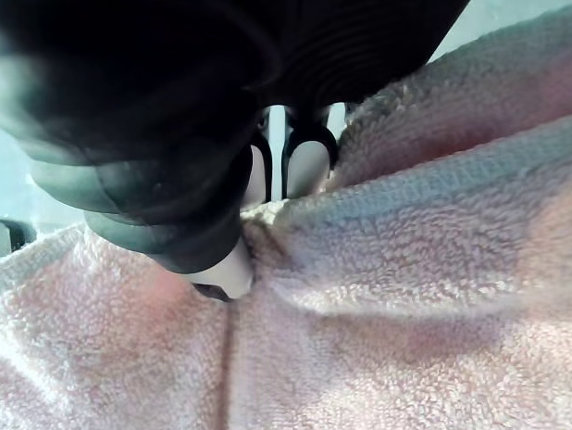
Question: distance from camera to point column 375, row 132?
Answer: 8.6 centimeters.

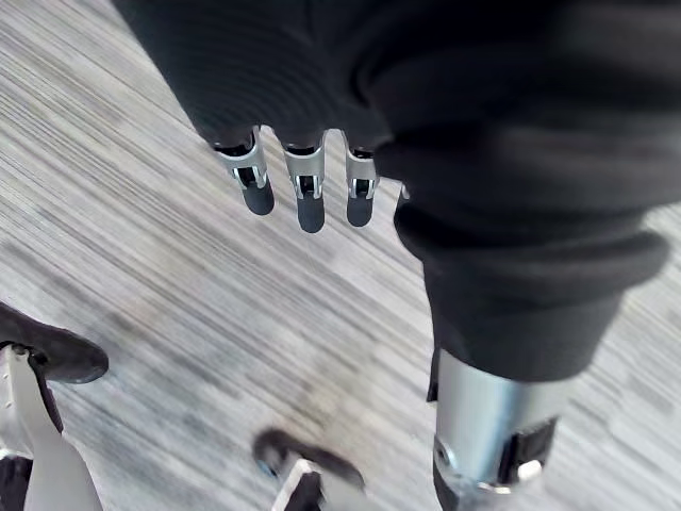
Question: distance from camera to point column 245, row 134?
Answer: 11.2 centimeters.

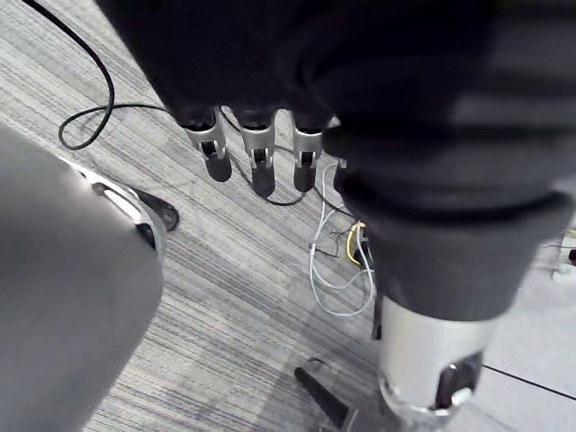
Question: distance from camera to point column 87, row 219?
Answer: 16.7 centimeters.

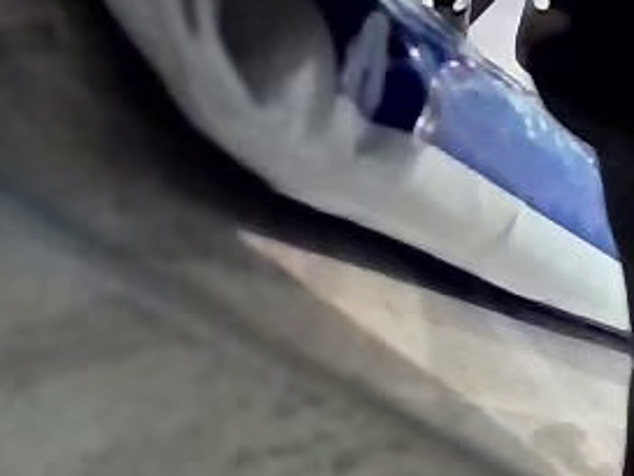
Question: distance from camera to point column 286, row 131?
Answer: 9.8 centimeters.

